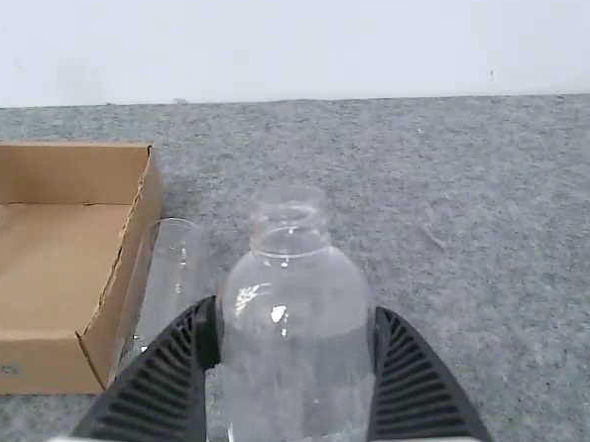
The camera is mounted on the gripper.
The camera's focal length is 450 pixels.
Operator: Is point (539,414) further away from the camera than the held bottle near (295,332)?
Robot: Yes.
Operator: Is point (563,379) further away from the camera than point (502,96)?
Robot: No.
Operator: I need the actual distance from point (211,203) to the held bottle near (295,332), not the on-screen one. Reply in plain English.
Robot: About 246 millimeters.
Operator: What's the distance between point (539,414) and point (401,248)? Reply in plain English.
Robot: They're about 134 millimeters apart.
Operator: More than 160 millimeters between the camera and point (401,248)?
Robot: Yes.
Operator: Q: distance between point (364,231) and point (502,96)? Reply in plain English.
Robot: The distance is about 298 millimeters.
